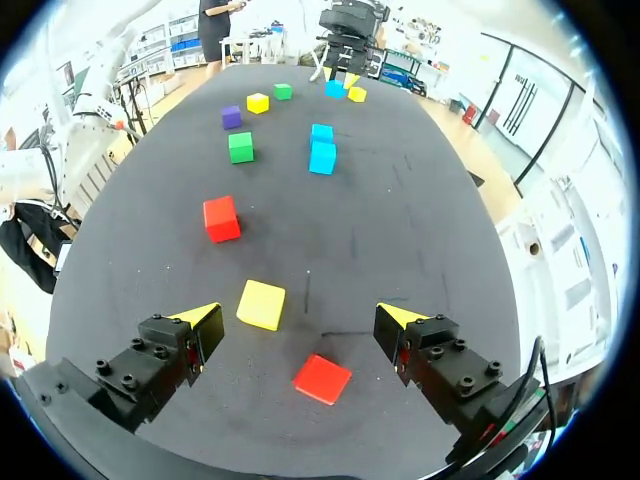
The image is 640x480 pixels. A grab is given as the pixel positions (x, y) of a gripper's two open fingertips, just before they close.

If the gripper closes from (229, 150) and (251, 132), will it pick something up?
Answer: No

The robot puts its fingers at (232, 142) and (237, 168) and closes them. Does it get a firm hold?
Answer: Yes

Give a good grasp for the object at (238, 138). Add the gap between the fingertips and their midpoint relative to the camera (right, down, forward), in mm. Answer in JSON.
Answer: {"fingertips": [[223, 156], [260, 150]], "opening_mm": 51, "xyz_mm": [-88, -108, 263]}

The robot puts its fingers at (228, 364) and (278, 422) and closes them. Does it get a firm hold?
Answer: No

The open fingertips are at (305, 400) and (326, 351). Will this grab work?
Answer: Yes

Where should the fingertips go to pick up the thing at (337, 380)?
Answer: [[288, 361], [346, 390]]

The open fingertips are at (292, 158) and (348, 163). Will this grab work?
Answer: Yes

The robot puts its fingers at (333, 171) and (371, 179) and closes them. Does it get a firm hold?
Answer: No

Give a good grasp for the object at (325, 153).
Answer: [[301, 159], [340, 166]]

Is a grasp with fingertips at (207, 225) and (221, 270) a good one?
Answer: No

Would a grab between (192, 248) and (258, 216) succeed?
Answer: Yes

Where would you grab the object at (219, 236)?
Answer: [[200, 230], [248, 219]]

